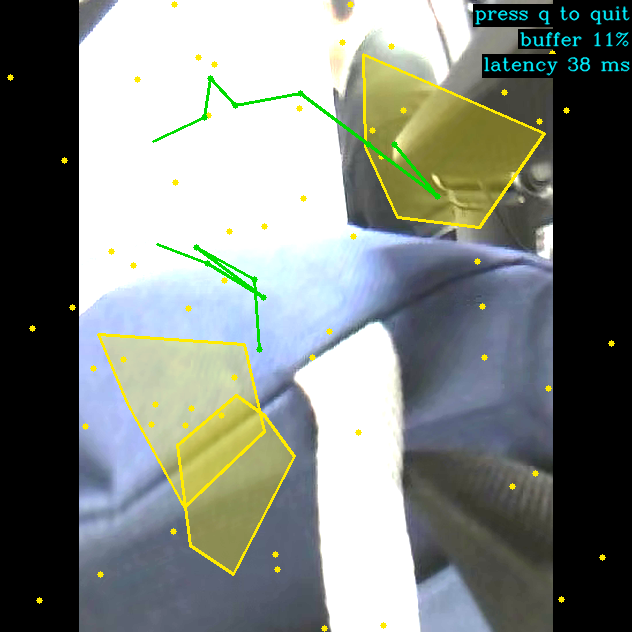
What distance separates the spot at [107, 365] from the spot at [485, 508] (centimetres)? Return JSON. {"value_cm": 7.3}
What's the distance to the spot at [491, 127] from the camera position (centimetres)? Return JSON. {"value_cm": 10.6}
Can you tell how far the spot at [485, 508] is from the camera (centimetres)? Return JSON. {"value_cm": 9.9}
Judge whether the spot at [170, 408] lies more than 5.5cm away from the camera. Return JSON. {"value": true}
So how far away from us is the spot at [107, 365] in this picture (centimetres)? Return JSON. {"value_cm": 10.5}
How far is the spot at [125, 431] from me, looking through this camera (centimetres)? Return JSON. {"value_cm": 9.9}
